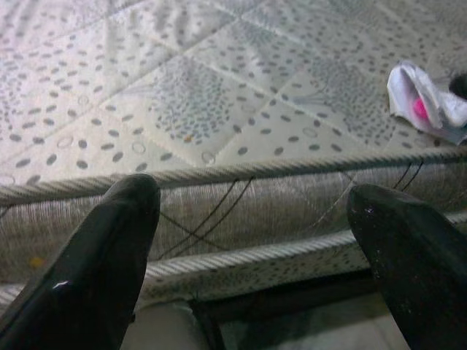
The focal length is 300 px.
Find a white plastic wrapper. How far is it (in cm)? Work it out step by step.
Position in the image: (409, 84)
Edge pixels: (413, 126), (439, 89)
Span in pixels = √((439 - 413)² + (126 - 89)²) = 45 px
True span ≈ 3.4 cm
Distance from the camera = focal length · true span / span in pixels = 300 · 3.4 / 45 = 22.7 cm
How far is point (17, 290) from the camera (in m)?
0.188
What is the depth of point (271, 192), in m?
0.200
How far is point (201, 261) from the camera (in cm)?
21.1
